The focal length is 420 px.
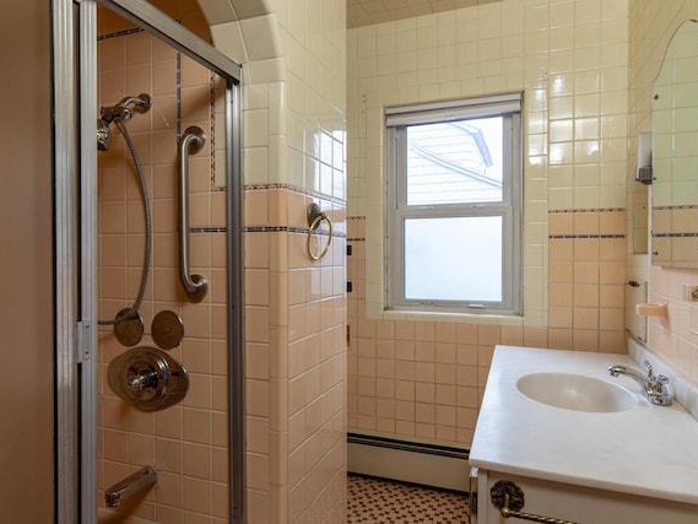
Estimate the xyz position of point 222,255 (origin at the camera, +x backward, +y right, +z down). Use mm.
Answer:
(-1322, -396, -19)

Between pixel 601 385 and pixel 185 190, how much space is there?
65.8 inches

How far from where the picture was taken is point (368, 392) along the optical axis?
2.51 m

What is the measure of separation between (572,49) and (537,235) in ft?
3.07

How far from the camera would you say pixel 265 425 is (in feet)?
4.24

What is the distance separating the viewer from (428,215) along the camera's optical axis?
2.49m

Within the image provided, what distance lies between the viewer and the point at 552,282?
2.17m

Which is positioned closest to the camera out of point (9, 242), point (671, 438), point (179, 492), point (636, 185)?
point (9, 242)

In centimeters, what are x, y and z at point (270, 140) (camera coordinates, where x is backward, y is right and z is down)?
(-127, -24, -37)

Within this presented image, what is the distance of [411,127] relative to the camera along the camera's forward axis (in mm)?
2522

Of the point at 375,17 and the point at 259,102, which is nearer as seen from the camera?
the point at 259,102

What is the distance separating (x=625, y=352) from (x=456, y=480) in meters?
1.09

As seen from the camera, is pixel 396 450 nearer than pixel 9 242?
No

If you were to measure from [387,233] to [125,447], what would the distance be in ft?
5.50

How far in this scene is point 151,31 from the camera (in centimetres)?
99

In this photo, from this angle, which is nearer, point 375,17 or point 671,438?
point 671,438

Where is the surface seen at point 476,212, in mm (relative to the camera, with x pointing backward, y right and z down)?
(-2399, 727, -280)

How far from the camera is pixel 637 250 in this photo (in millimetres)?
1912

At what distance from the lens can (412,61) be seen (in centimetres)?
239

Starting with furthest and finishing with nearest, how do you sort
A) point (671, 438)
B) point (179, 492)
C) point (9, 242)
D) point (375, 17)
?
point (375, 17) → point (179, 492) → point (671, 438) → point (9, 242)

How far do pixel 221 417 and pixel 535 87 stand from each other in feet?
6.96

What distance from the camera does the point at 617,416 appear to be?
1.26 metres

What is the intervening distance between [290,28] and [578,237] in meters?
1.68
